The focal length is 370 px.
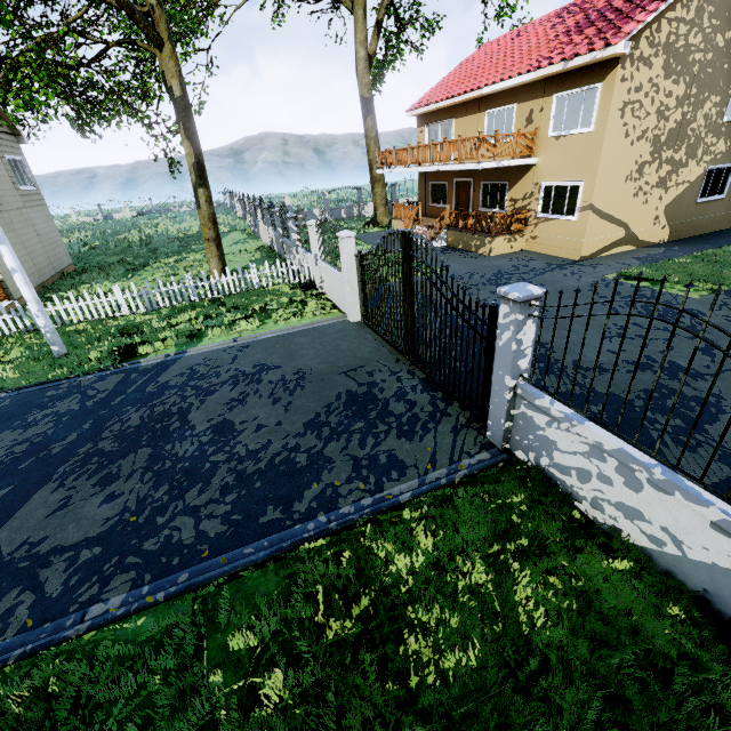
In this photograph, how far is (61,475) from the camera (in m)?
5.94

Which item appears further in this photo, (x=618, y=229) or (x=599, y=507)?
(x=618, y=229)

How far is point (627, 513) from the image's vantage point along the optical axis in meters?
4.04

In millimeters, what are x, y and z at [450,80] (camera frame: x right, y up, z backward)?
(4816, 16130, -20688)

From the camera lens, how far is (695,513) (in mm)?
3377

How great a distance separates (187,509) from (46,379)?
6.87 metres

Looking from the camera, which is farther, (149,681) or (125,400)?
(125,400)

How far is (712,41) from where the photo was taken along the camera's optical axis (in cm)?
1289

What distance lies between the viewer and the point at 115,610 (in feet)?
13.0

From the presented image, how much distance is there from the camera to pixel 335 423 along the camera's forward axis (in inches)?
260

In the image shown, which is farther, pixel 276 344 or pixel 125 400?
pixel 276 344

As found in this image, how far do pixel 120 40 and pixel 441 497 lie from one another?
18.1 metres

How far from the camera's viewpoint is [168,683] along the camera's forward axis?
3377 millimetres

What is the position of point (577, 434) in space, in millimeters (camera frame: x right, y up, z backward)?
(2554, -833, -4406)

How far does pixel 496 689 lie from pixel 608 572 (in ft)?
5.70

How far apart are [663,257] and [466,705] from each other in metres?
17.2

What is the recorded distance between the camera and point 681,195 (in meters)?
15.6

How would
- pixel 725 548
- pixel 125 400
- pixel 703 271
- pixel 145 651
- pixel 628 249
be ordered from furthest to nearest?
pixel 628 249
pixel 703 271
pixel 125 400
pixel 145 651
pixel 725 548

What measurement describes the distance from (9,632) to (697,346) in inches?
286

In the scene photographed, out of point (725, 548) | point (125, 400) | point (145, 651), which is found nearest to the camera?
point (725, 548)

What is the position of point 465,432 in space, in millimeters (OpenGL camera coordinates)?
(1671, -1117, -6109)

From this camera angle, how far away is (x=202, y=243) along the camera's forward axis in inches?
982

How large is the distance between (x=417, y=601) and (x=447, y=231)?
1854cm
